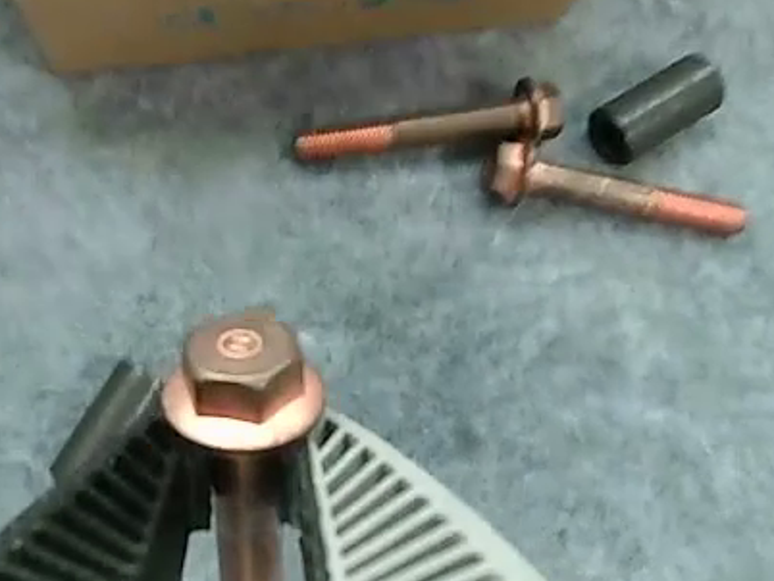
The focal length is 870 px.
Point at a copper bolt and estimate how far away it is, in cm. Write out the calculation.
Position in the image: (516, 176)
Edges: (491, 167), (734, 234)
Size in the image = √((734 − 491)² + (234 − 167)²) = 252 px
Actual size ≈ 7.4 cm
Depth = focal length × actual size / size in the image = 870 × 7.4 / 252 = 25.5 cm
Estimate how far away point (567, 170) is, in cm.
24.1
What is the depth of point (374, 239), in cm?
24.7
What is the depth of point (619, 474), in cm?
23.5
